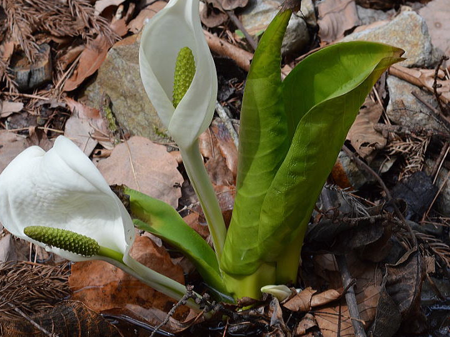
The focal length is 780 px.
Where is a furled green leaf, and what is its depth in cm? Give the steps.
Pixel: (257, 148)
Endpoints: (239, 272), (280, 12)
Apparent size = √((280 − 239)² + (272 − 12)²) = 263 px
True size ≈ 16.2 cm
Distance = focal length × true size / apparent size = 780 × 16.2 / 263 = 48.0 cm
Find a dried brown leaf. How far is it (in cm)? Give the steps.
Pixel: (124, 284)
Endpoints: (72, 289), (181, 269)
Apparent size = √((181 − 72)² + (289 − 269)²) = 111 px
True size ≈ 7.8 cm
Distance = focal length × true size / apparent size = 780 × 7.8 / 111 = 54.8 cm
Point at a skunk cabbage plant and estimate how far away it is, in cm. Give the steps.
Pixel: (187, 108)
Endpoints: (34, 242), (399, 55)
Apparent size = √((399 − 34)² + (242 − 55)²) = 410 px
True size ≈ 25.2 cm
Distance = focal length × true size / apparent size = 780 × 25.2 / 410 = 47.9 cm
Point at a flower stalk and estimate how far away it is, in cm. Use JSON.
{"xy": [184, 84], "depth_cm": 46.0}
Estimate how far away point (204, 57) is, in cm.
44.3
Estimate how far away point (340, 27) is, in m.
0.786
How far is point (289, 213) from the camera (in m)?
0.480
